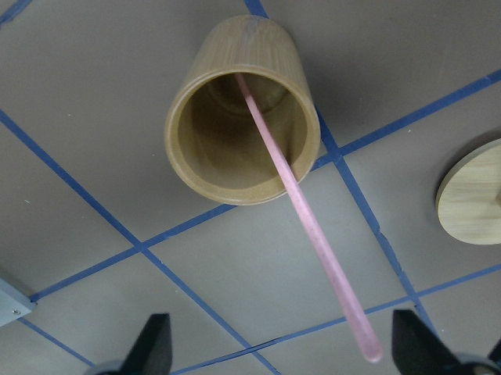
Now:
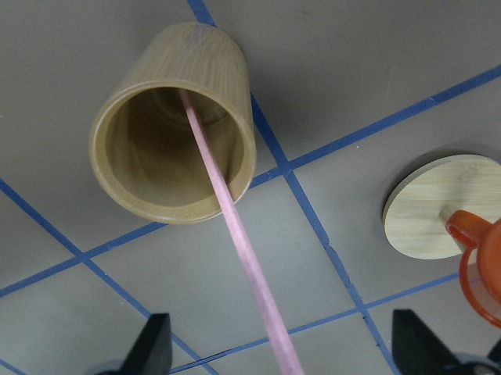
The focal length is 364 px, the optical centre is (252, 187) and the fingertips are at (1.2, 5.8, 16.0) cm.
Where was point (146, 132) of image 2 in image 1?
[206, 122]
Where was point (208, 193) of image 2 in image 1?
[270, 175]
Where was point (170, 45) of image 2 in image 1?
[231, 36]
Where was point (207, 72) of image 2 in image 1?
[271, 57]
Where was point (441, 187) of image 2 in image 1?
[497, 168]
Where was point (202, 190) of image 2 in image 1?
[263, 173]
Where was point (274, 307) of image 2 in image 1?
[344, 278]
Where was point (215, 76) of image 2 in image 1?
[279, 61]
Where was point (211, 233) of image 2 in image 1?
[262, 221]
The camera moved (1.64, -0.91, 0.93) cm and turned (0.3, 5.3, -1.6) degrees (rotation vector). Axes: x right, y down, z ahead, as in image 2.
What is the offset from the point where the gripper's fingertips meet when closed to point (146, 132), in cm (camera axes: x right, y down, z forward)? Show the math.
Same point in image 1: (206, 122)
Lens distortion: small
Without the rotation = (206, 122) rotated by (-0.3, -5.3, 1.6) degrees = (173, 121)
Disparity in x = 173 - 146 = 27 px
Pixels from centre = 173 - 252 = -79 px
Depth = (focal length × move right - pixels from centre × move ahead) / disparity = (364 × 1.64 - (-79) × 0.93) / 27 = (596.96 - (-73.47)) / 27 = 670.43 / 27 = 24.8 cm
Right of the camera = (x - centre x) × depth / focal length = (146 - 252) × 24.8 / 364 = -7.2 cm
Down from the camera = (y - centre y) × depth / focal length = (132 - 187) × 24.8 / 364 = -3.7 cm
Offset = (right, down, depth) - fingertips = (-7.2, -3.7, 24.8) - (1.2, 5.8, 16.0) = (-8.4, -9.5, 8.8) cm
Is that point where the fingertips would close? no
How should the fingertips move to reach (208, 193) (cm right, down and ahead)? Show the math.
Same point in image 1: (270, 175)
Lens distortion: small
Without the rotation = (270, 175) rotated by (-0.3, -5.3, 1.6) degrees = (237, 177)
Disparity in x = 237 - 208 = 29 px
Pixels from centre = 237 - 252 = -15 px
Depth = (focal length × move right - pixels from centre × move ahead) / disparity = (364 × 1.64 - (-15) × 0.93) / 29 = (596.96 - (-13.95)) / 29 = 610.91 / 29 = 21.1 cm
Right of the camera = (x - centre x) × depth / focal length = (208 - 252) × 21.1 / 364 = -2.6 cm
Down from the camera = (y - centre y) × depth / focal length = (193 - 187) × 21.1 / 364 = 0.3 cm
Offset = (right, down, depth) - fingertips = (-2.6, 0.3, 21.1) - (1.2, 5.8, 16.0) = (-3.8, -5.5, 5.1) cm
Is that point where the fingertips would close? no
